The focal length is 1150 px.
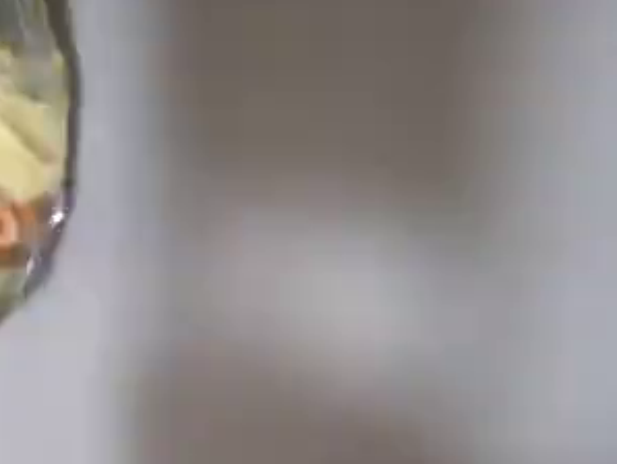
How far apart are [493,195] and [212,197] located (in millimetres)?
47

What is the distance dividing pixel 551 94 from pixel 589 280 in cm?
2.2

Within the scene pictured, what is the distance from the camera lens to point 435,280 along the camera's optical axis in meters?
0.14

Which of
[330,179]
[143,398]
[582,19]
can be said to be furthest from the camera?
[143,398]

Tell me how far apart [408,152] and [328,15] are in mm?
20

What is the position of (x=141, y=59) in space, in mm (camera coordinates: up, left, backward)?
(26, 25, -168)

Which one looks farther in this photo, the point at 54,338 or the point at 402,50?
the point at 54,338

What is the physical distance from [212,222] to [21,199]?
0.03 metres

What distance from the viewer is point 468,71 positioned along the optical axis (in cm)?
13.3

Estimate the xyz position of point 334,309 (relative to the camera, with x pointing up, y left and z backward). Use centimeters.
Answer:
(-1.1, -0.4, -15.7)

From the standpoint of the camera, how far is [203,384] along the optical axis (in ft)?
0.59

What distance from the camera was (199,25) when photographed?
0.16m

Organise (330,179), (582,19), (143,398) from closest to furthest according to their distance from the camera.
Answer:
1. (582,19)
2. (330,179)
3. (143,398)

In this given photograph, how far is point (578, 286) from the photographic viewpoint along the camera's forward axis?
131 millimetres

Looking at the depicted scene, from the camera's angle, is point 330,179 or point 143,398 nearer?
point 330,179

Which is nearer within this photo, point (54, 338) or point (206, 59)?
point (206, 59)

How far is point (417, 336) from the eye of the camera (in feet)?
0.49

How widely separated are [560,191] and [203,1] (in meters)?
0.06

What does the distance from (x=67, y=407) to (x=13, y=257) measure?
4.7cm

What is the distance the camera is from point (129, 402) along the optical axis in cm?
19.4

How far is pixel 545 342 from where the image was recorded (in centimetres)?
13.6

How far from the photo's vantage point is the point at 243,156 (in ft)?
0.53

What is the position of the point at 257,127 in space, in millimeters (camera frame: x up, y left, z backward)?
(14, 7, -157)
